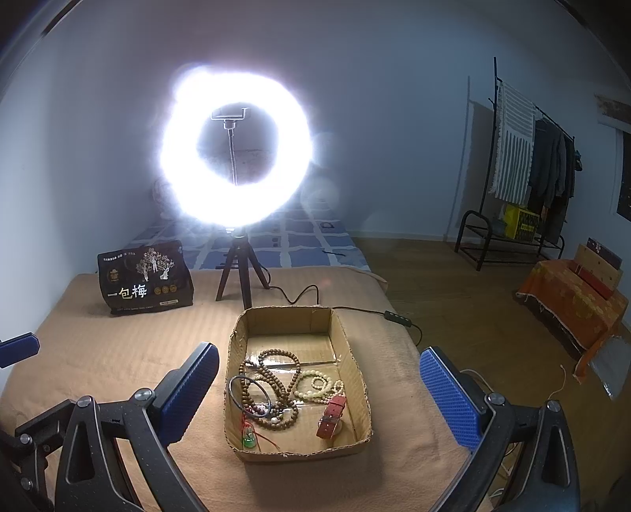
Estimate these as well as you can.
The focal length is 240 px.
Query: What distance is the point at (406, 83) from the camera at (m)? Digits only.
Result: 1.29
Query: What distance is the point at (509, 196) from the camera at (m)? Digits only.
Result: 1.39
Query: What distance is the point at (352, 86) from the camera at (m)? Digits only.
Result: 1.30
